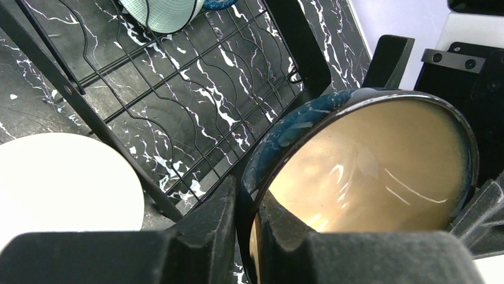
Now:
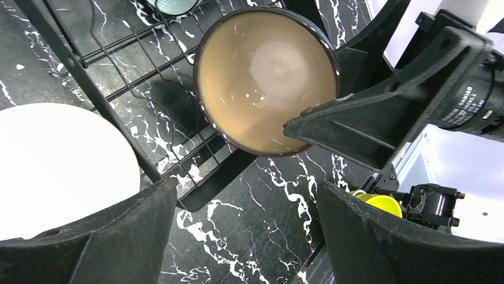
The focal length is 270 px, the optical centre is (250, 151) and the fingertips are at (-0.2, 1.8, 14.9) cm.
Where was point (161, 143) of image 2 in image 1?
[160, 161]
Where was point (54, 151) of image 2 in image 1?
[56, 182]
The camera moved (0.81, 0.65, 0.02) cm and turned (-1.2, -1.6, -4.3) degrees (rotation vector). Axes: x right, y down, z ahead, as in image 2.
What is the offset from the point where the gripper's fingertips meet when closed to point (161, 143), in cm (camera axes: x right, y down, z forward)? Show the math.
Same point in image 1: (160, 161)
Lens distortion: small
Corrected for the turn = (160, 161) rotated by (1.2, 1.6, 4.3) degrees = (168, 149)
Parallax in x = 168 - 161 = 7 px, too small to triangulate
Depth by eye ≈ 29.6 cm
Right of the camera = (x - centre x) · depth / focal length = (161 - 250) · 29.6 / 270 = -9.8 cm
Down from the camera = (y - centre y) · depth / focal length = (143 - 151) · 29.6 / 270 = -0.9 cm
Offset = (right, down, depth) - fingertips = (-9.8, -0.9, 29.6) - (-0.2, 1.8, 14.9) = (-9.6, -2.7, 14.7) cm
Would closing now pinch that exact spot? no
